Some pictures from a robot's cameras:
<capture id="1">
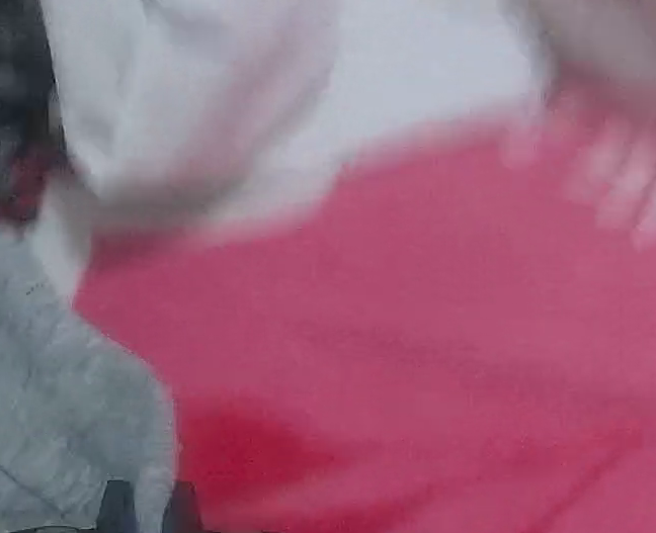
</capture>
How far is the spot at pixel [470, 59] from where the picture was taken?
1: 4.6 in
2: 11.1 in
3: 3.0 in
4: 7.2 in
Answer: 2
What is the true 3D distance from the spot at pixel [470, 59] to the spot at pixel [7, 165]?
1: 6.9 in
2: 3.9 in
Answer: 1
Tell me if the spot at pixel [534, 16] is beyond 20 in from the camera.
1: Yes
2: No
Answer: 2
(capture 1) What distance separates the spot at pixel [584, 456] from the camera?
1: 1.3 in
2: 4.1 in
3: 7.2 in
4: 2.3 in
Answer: 3
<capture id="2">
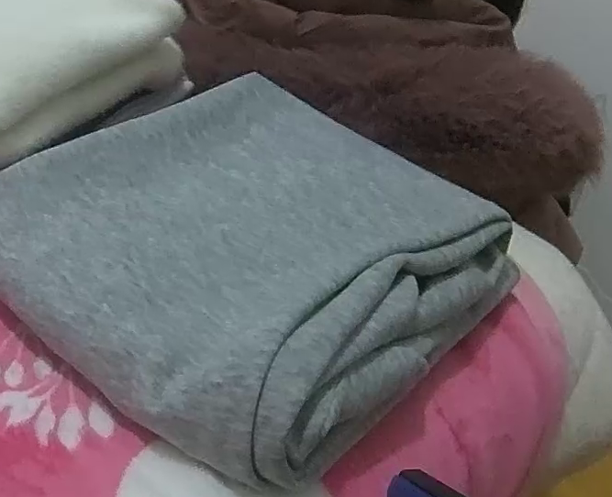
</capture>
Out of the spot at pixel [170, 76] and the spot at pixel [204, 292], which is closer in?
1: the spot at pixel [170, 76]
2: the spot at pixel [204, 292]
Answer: 2
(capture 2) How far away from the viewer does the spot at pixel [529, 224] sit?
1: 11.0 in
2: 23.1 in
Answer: 2
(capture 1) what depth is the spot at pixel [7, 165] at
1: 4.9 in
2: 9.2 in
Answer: 2
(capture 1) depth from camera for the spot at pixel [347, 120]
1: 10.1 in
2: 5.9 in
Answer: 1
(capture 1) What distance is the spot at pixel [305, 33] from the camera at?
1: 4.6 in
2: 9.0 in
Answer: 2
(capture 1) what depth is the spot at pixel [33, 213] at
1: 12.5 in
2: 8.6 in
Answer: 2
